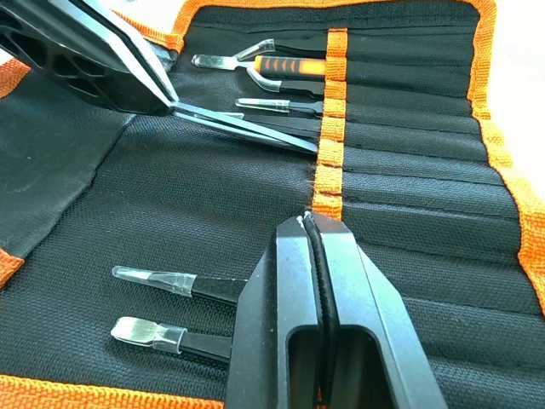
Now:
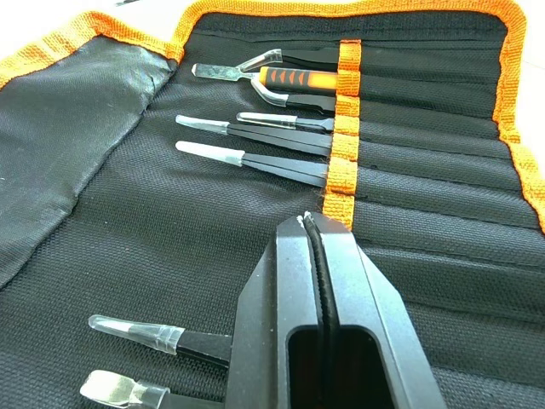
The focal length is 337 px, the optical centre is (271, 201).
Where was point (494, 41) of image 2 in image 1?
[468, 26]
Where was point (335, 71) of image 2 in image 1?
[323, 58]
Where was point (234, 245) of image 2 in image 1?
[238, 206]
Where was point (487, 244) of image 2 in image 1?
[459, 198]
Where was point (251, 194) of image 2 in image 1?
[251, 162]
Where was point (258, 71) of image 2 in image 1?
[253, 60]
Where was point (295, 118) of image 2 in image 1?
[288, 102]
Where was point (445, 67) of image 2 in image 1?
[424, 51]
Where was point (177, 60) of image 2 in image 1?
[178, 51]
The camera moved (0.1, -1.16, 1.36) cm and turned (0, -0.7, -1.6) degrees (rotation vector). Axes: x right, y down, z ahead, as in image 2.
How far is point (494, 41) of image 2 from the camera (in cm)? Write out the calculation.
Match in image 1: (468, 26)
Lens distortion: small
Without the rotation = (468, 26) rotated by (0, 0.7, 1.6) degrees = (478, 30)
Shift in x = 478 − 494 = -16 px
Pixels from centre = 478 − 271 = 207 px
Depth = (focal length × move right − pixels from centre × move ahead) ÷ shift = (337 × 0.1 − 207 × 1.36) ÷ (-16) = (33.7 − 281.52) ÷ (-16) = -247.82 ÷ (-16) = 15.5 cm
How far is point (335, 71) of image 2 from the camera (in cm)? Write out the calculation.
Match in image 1: (323, 58)
Lens distortion: small
Without the rotation = (323, 58) rotated by (0, 0.7, 1.6) degrees = (331, 59)
Shift in y = 59 − 71 = -12 px
Pixels from centre = 59 − 201 = -142 px
Depth = (focal length × move down − pixels from centre × move ahead) ÷ shift = (337 × (-1.16) − (-142) × 1.36) ÷ (-12) = (-390.92 − (-193.12)) ÷ (-12) = -197.8 ÷ (-12) = 16.5 cm
